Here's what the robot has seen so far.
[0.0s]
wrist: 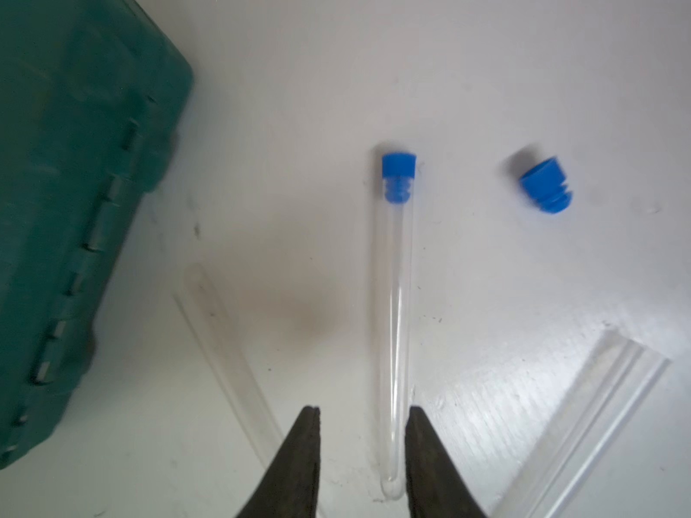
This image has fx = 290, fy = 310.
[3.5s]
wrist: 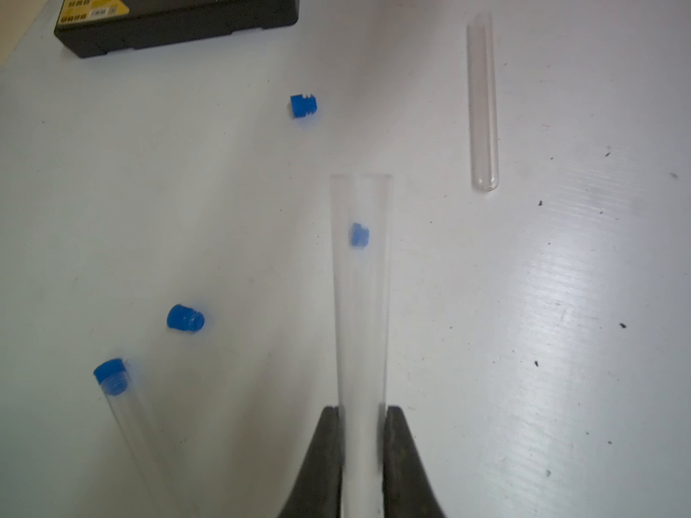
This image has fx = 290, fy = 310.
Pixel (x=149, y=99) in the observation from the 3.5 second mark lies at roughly 29.3 centimetres from the camera.
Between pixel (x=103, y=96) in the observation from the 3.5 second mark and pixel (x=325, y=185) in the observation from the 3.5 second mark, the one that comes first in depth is pixel (x=325, y=185) in the observation from the 3.5 second mark.
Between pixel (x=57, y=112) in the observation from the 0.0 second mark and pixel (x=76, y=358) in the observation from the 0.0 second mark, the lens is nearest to pixel (x=57, y=112) in the observation from the 0.0 second mark.
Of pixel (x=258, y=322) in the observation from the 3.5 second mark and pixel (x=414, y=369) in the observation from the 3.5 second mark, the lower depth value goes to pixel (x=414, y=369) in the observation from the 3.5 second mark.
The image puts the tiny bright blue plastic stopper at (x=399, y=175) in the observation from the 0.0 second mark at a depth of 13.2 centimetres.
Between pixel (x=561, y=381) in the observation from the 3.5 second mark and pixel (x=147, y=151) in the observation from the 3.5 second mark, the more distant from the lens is pixel (x=147, y=151) in the observation from the 3.5 second mark.
